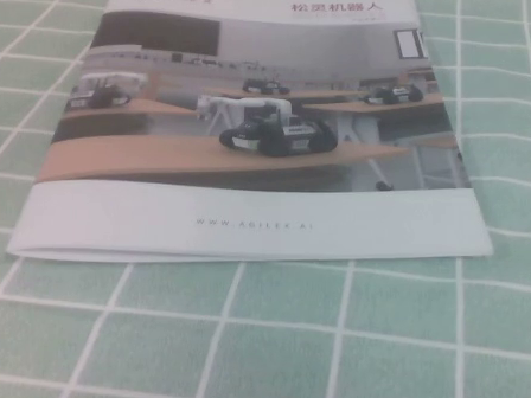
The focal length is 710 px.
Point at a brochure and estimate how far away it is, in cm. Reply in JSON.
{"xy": [238, 124], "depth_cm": 40.0}
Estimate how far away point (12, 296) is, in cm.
30.2
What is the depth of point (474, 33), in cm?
50.6
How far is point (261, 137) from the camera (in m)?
0.391
